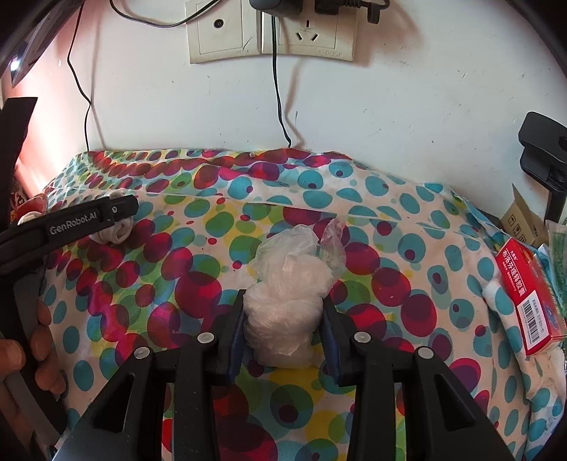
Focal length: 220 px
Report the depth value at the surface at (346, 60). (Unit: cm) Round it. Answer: 14
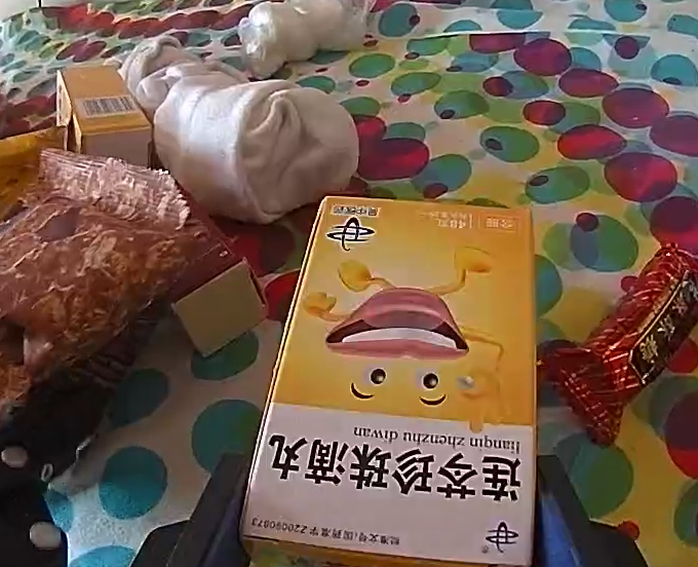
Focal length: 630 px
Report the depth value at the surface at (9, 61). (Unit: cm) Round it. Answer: 48
